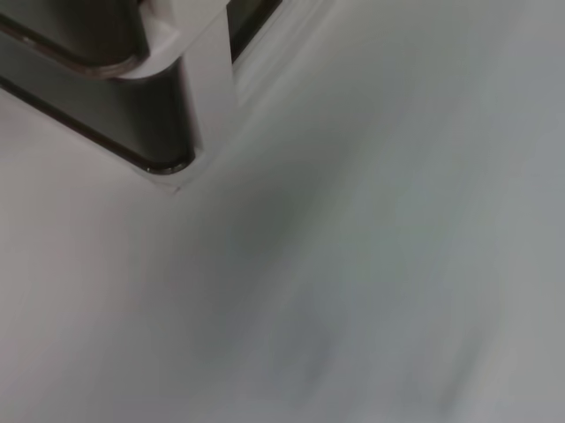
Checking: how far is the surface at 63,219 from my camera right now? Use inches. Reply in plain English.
Depth: 10.7 in.

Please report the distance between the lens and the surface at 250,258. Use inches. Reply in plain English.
10.7 in or so.

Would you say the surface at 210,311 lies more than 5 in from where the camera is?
Yes.

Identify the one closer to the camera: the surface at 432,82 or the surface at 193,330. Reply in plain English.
The surface at 193,330, I think.

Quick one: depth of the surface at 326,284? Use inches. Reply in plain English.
Its depth is about 10.6 in.

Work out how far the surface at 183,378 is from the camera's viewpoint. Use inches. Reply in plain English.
I'd estimate 10.0 in.

